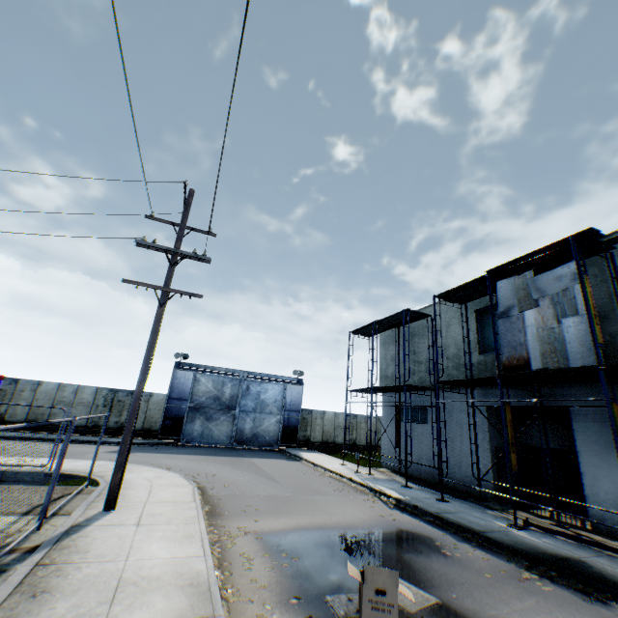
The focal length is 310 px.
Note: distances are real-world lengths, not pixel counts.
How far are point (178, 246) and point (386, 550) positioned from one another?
10487mm

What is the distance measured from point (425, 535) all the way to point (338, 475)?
8.40 m

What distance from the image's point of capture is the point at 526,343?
1070 cm

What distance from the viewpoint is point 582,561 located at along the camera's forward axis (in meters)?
7.45

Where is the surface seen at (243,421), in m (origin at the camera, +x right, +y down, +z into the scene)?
(-5.63, 9.71, 26.67)

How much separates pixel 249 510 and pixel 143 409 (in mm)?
18444

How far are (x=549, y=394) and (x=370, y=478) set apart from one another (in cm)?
912

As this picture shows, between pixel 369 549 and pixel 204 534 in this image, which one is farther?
pixel 369 549

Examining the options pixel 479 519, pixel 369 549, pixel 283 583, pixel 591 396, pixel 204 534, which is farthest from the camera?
pixel 591 396

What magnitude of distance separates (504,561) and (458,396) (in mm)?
9414

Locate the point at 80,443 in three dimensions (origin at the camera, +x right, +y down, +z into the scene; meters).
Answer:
(-14.50, 8.56, 19.62)

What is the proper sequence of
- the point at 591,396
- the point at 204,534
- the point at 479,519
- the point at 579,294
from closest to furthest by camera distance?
the point at 204,534 < the point at 579,294 < the point at 479,519 < the point at 591,396

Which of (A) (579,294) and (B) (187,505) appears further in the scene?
(A) (579,294)

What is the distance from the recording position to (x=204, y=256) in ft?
34.4

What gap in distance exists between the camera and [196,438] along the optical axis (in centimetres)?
2498

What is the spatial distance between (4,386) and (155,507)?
21.5m

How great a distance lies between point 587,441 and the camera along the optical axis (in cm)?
1084

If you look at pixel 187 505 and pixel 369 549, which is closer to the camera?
pixel 369 549

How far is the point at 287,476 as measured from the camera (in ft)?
50.7

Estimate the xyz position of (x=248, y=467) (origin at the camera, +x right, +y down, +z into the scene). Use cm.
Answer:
(-329, 865, 1683)

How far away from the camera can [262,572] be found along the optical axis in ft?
19.4

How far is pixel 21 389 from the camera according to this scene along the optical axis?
71.6 ft

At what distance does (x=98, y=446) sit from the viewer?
32.6ft
